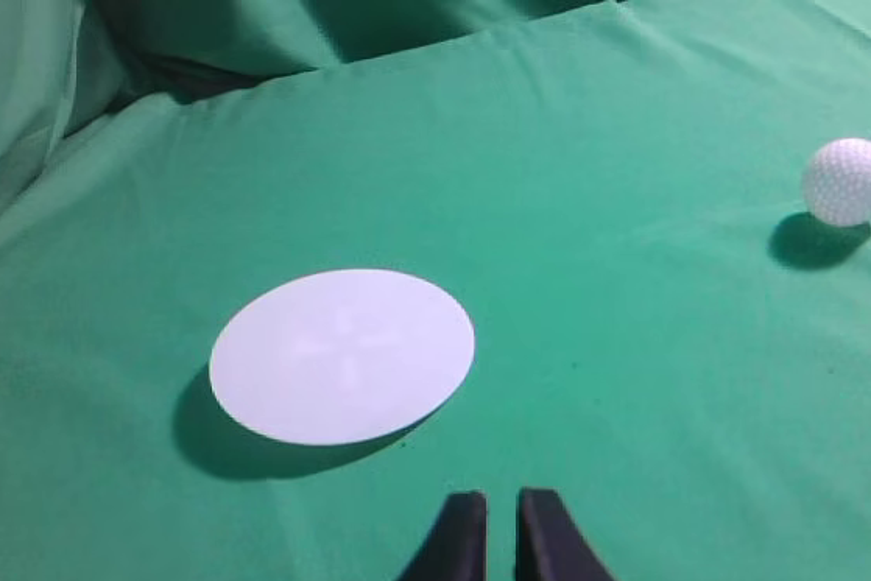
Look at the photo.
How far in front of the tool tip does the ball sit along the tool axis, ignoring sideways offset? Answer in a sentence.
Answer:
I'd say 25 centimetres.
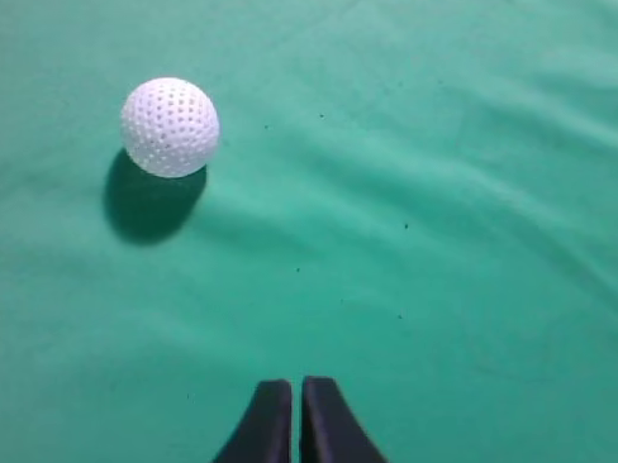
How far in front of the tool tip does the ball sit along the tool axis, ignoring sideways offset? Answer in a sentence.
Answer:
I'd say 15 centimetres.
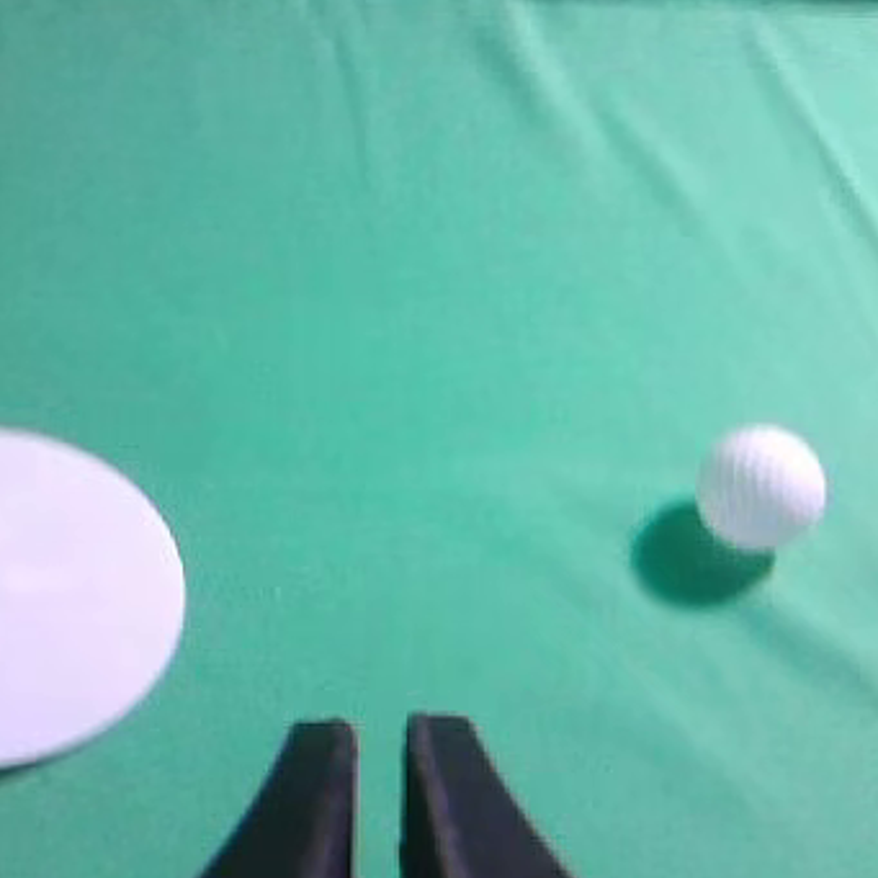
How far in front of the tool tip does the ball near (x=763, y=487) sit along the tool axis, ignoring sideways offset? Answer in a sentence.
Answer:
I'd say 27 centimetres.
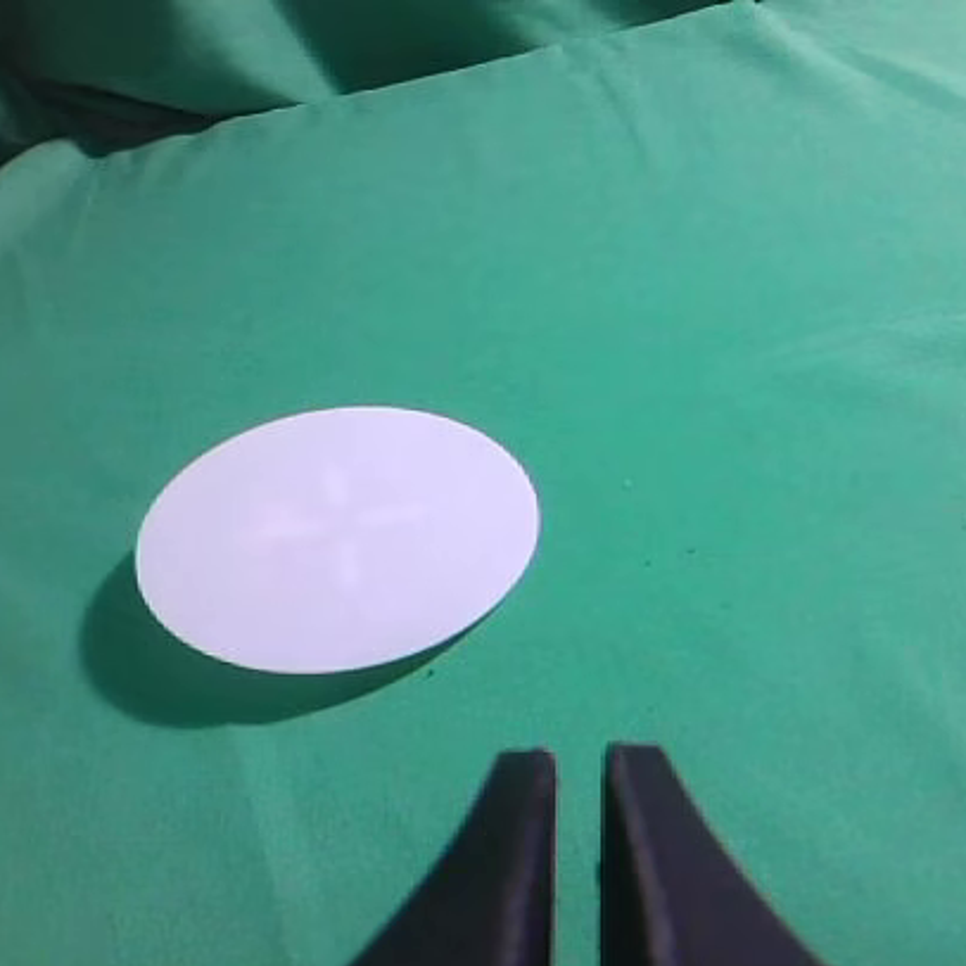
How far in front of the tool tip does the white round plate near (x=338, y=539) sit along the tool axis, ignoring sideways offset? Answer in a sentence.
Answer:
I'd say 22 centimetres.
